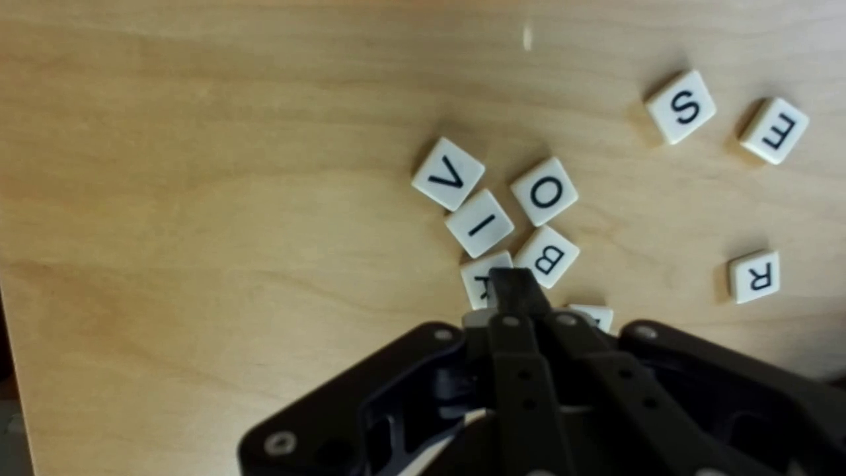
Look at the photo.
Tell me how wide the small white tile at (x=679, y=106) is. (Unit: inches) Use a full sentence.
The width across the small white tile at (x=679, y=106) works out to 0.8 inches.
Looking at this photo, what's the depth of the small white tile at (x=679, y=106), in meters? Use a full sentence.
From the viewpoint of this photo, the small white tile at (x=679, y=106) is 0.163 meters away.
